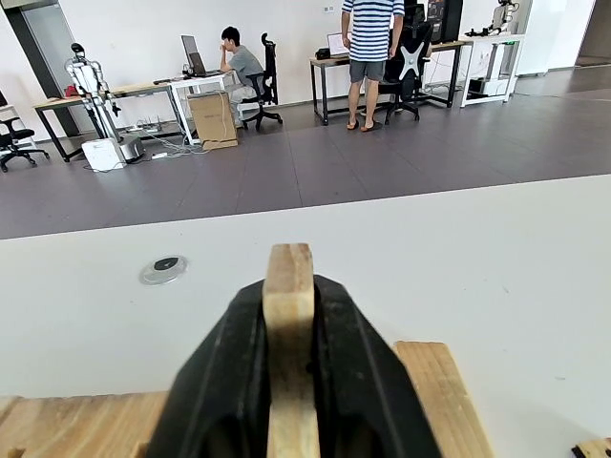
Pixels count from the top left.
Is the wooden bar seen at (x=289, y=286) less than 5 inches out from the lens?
Yes.
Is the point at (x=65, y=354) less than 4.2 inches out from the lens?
No.
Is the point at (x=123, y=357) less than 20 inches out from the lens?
Yes.
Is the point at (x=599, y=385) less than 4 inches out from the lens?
No.
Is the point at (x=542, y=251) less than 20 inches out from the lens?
Yes.
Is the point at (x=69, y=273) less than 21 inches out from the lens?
Yes.
